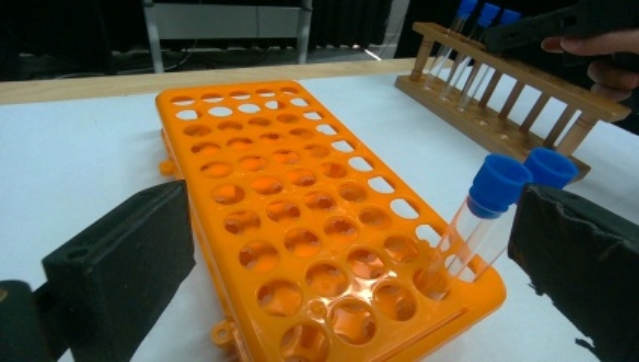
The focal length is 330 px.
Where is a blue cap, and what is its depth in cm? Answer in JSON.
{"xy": [553, 169], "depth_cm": 11.4}
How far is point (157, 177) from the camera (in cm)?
25.0
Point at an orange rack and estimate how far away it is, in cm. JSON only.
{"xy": [311, 220], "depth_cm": 17.1}
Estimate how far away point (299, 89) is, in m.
0.295
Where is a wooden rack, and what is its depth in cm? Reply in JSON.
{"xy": [507, 138], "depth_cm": 36.3}
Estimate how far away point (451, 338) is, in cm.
14.0
